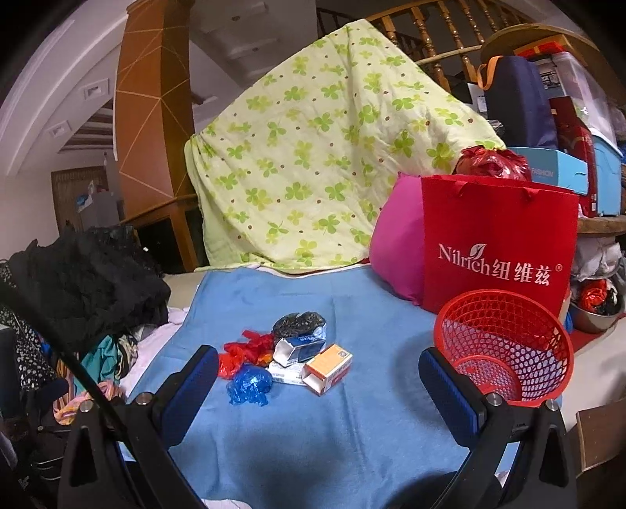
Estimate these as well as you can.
### Need depth of the blue bag at x=250, y=386 from the camera.
37.9 cm.

### Can you tell how far the red paper bag at x=497, y=243 is from the camera?
The depth is 33.3 cm.

### distance from camera to the point at x=308, y=178?
It's about 111.6 cm away.

### At what distance from the camera does the point at x=306, y=270 appear?
100.2 cm from the camera.

### Find the depth of the point at x=196, y=341.
Roughly 62.1 cm.

### camera to the point at x=223, y=345 distance pls
That's 58.4 cm.

### Distance, the red paper bag at x=497, y=243 to the blue bag at x=250, y=386?
About 50.1 cm.

### the depth at the point at x=407, y=357?
Its depth is about 43.9 cm.

